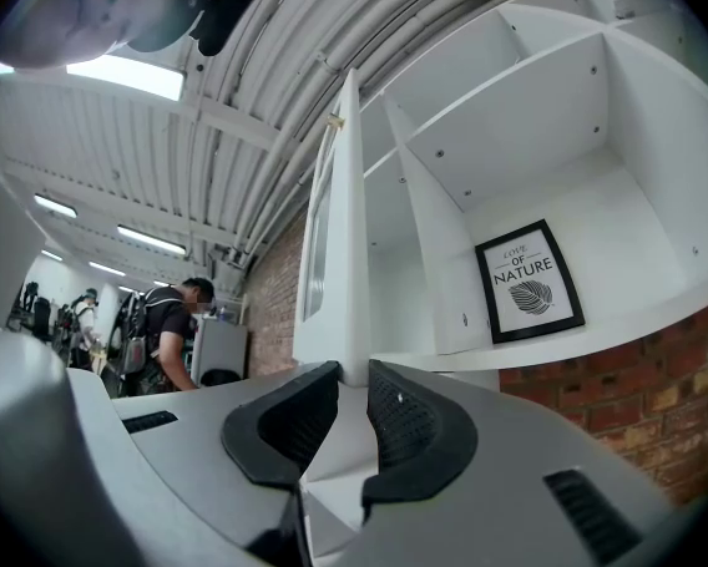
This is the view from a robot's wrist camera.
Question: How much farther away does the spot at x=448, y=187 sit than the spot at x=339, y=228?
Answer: I'd say 18.4 cm.

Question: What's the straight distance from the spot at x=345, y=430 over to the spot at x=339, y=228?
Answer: Straight line: 40.7 cm.

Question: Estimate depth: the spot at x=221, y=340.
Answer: About 174.7 cm.

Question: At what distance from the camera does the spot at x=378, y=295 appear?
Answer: Around 52.4 cm.

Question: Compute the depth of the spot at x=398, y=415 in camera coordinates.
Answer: The depth is 7.9 cm.

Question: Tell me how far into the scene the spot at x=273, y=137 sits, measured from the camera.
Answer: Approximately 117.9 cm.

